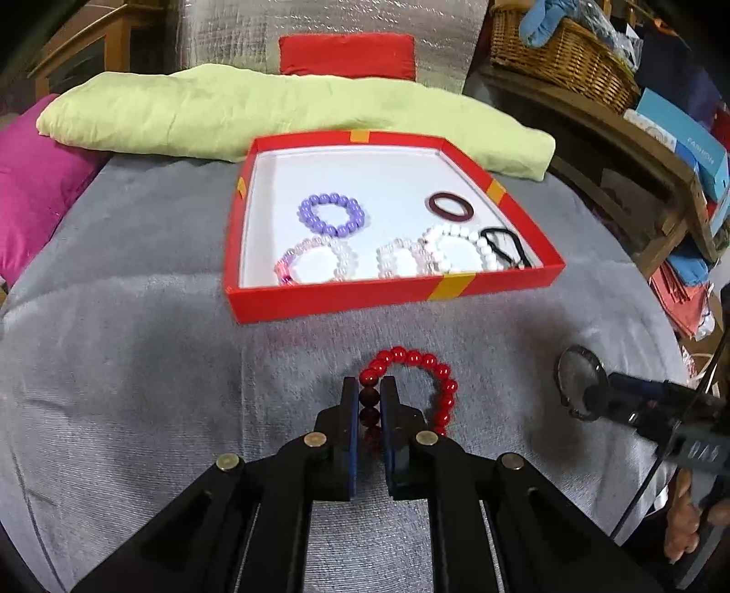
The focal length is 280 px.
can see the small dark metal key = no
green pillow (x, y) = <228, 114>
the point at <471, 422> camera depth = 0.138 m
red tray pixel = <393, 292>
